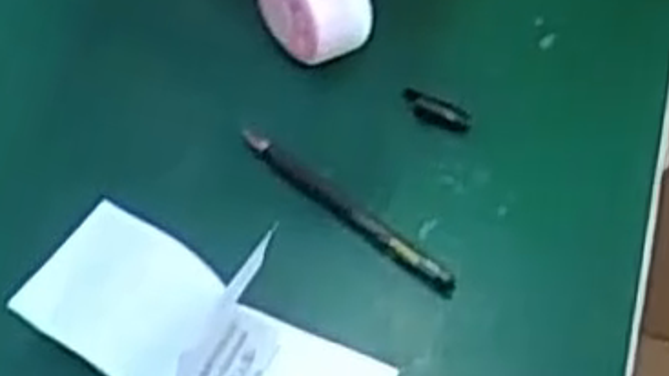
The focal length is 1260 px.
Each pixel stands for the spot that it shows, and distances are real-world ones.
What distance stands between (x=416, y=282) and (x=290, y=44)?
0.491 feet

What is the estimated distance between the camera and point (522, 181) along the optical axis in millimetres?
629

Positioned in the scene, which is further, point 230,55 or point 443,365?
point 230,55

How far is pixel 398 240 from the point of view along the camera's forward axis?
0.592 metres

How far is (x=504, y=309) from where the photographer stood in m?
0.577

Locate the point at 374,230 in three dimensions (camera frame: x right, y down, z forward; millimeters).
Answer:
(19, 20, 595)

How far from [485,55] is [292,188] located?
0.428 feet

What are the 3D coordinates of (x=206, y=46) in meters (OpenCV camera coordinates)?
(-0.068, -0.076, 0.676)

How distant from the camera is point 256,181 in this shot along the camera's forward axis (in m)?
0.622

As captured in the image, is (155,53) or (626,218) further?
(155,53)

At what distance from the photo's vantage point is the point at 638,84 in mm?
654

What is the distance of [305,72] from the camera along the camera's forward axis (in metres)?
0.651

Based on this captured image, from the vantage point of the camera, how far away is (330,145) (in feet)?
2.052

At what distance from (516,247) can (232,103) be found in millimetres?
162

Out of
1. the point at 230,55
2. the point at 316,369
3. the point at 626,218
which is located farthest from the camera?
the point at 230,55

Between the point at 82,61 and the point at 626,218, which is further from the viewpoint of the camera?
the point at 82,61

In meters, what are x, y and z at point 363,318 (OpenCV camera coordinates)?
(0.013, 0.059, 0.567)

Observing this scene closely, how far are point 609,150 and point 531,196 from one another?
4.9cm

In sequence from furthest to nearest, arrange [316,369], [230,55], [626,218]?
[230,55]
[626,218]
[316,369]

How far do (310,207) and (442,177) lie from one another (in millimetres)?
69

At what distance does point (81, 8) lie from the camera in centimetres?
69.5

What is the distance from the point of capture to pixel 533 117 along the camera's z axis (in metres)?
0.647

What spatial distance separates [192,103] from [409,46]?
115 millimetres
